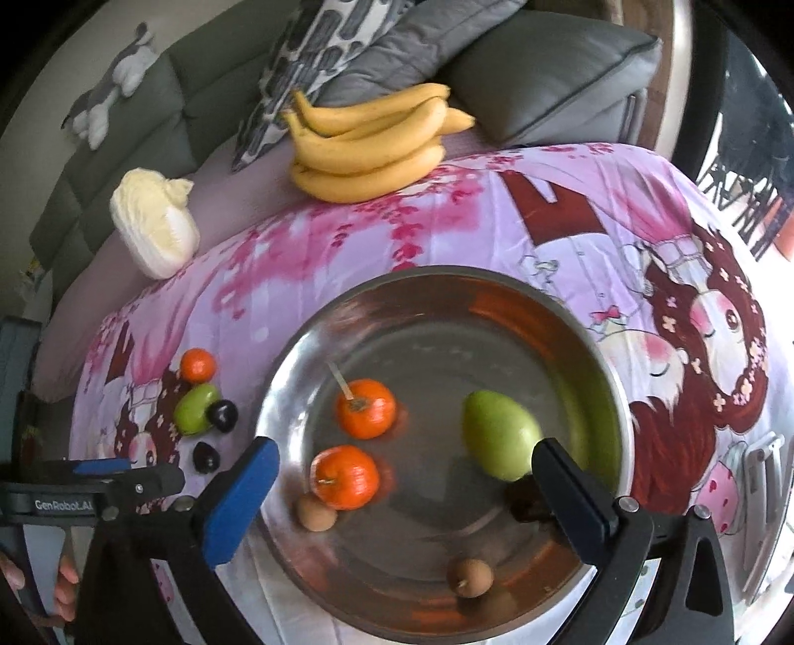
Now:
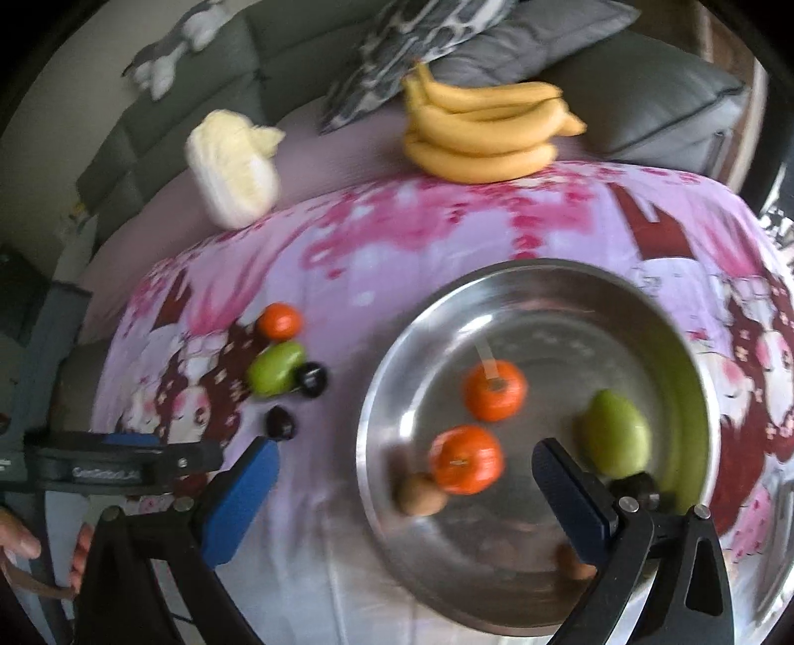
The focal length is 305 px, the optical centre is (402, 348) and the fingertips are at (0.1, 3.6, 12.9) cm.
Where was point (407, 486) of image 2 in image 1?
[301, 505]
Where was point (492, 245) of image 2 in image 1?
[371, 263]
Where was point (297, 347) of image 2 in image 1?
[210, 388]
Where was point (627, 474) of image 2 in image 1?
[518, 476]
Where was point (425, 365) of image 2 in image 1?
[308, 392]
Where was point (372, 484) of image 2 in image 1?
[269, 507]
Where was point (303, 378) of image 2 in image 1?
[216, 415]
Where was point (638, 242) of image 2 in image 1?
[530, 228]
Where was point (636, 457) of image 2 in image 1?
[524, 458]
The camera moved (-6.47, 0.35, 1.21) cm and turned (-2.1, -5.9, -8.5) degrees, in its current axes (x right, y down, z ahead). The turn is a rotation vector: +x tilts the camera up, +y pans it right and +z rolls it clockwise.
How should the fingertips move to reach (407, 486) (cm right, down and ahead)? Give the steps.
In image 1: (301, 505)
Lens distortion: too large to triangulate
Depth ≈ 16.8 cm
Right of the camera ≈ 0.3 cm
Down from the camera ≈ 8.2 cm
Offset = (right, down, depth) − fingertips = (0.3, 8.2, 16.8) − (0.1, 3.6, 12.9) = (0.2, 4.6, 3.9) cm
Would closing now pinch that exact spot? no
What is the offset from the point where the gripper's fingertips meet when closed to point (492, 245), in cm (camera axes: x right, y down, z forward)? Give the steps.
In image 1: (371, 263)
Lens distortion: too large to triangulate
Depth ≈ 24.2 cm
Right of the camera ≈ 7.6 cm
Down from the camera ≈ -8.7 cm
Offset = (right, down, depth) − fingertips = (7.6, -8.7, 24.2) − (0.1, 3.6, 12.9) = (7.5, -12.3, 11.3) cm
Would closing now pinch that exact spot? no
